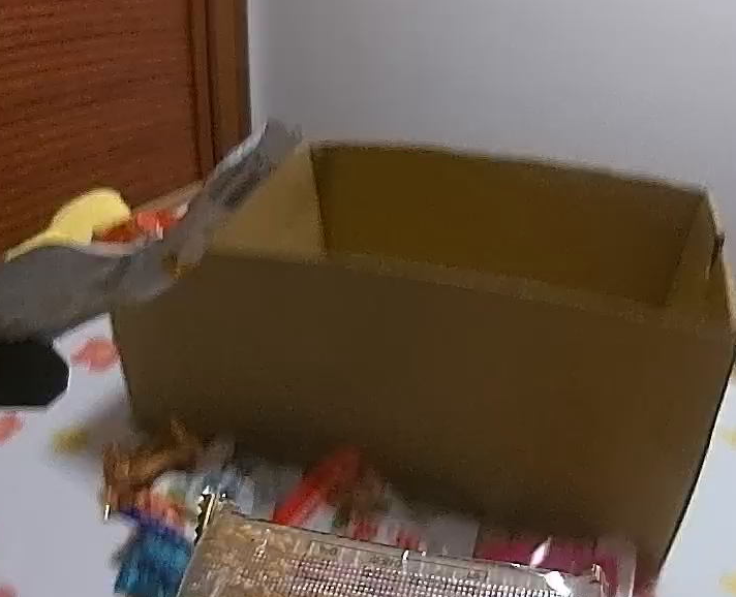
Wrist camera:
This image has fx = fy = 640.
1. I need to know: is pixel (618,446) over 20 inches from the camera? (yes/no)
No
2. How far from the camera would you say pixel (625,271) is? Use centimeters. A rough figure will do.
43 centimeters
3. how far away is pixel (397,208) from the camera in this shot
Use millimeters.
493 millimeters
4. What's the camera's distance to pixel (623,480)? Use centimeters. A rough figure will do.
24 centimeters
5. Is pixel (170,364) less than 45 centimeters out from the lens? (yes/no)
Yes
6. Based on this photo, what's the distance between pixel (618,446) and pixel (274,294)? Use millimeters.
156 millimeters
